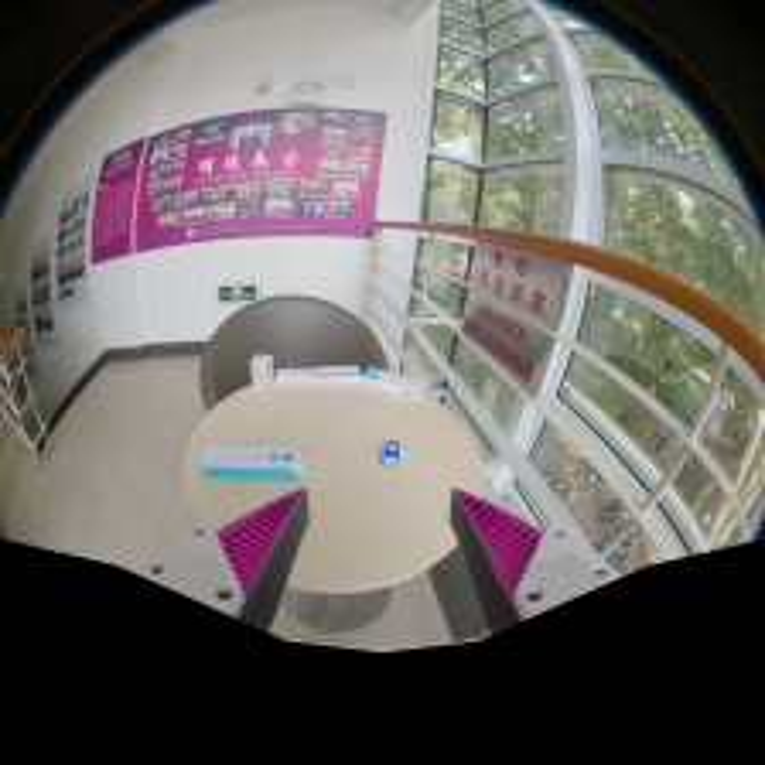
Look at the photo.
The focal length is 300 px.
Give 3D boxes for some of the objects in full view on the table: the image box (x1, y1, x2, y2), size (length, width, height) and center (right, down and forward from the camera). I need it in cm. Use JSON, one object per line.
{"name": "white power strip", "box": [198, 444, 304, 482], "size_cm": [19.1, 4.8, 3.2], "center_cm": [-22.7, 14.5, 46.6]}
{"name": "small blue object", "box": [379, 441, 400, 464], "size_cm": [3.4, 3.3, 3.0], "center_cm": [1.3, 13.3, 54.2]}

